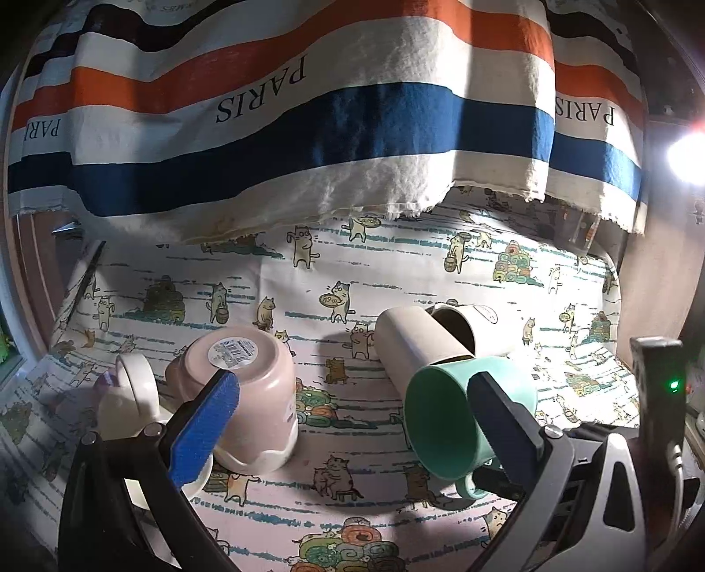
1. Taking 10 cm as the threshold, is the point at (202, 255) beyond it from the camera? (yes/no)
yes
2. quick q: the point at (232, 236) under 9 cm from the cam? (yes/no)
no
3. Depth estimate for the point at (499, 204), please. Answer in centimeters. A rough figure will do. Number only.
45
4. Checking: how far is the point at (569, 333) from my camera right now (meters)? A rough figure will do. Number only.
0.36
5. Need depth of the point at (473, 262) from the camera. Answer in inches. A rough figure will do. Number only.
13
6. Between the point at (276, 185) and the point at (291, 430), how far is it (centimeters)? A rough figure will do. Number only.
19
